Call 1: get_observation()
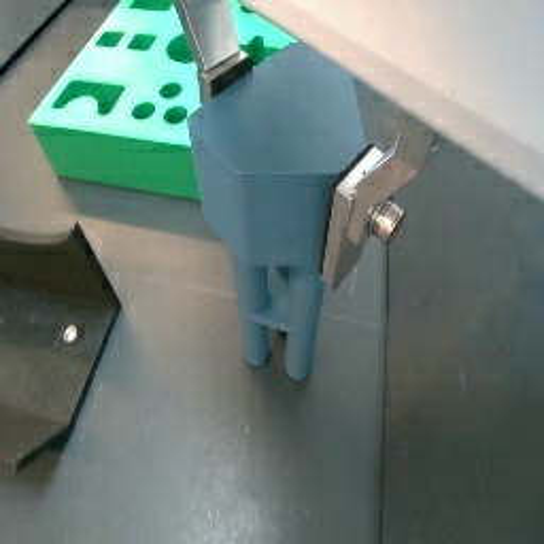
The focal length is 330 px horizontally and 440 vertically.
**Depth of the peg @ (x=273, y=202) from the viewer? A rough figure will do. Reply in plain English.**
It's roughly 13cm from the lens.

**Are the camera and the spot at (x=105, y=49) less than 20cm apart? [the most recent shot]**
No

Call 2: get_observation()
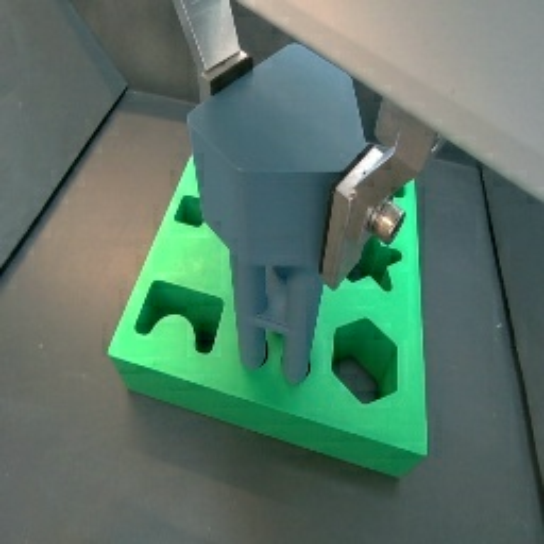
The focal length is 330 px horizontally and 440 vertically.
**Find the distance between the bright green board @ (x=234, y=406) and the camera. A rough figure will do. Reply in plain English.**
I'd estimate 24cm.

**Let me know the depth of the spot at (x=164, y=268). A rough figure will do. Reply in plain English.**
Maybe 28cm.

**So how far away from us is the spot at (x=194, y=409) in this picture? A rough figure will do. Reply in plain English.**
The spot at (x=194, y=409) sits about 27cm away.

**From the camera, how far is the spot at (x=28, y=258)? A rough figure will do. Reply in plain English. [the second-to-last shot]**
Somewhere near 24cm.

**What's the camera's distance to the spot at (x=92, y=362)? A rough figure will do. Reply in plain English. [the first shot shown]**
I'd estimate 24cm.

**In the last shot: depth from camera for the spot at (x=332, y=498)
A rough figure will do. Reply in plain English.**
It's roughly 25cm from the lens.

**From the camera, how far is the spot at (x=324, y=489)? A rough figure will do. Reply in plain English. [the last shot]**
Maybe 25cm.

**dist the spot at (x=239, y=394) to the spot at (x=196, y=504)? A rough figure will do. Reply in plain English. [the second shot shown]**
Best guess: 7cm.

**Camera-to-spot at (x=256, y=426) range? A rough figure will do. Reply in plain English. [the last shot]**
The depth is 26cm.

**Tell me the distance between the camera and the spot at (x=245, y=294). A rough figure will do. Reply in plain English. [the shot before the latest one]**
The camera is 20cm from the spot at (x=245, y=294).

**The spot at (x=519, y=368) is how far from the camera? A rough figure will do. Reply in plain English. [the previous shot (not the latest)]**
About 17cm from the camera.

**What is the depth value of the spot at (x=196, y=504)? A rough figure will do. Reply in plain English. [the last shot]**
Maybe 24cm.

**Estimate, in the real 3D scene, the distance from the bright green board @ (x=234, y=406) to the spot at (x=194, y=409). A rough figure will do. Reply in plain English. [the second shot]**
About 4cm apart.

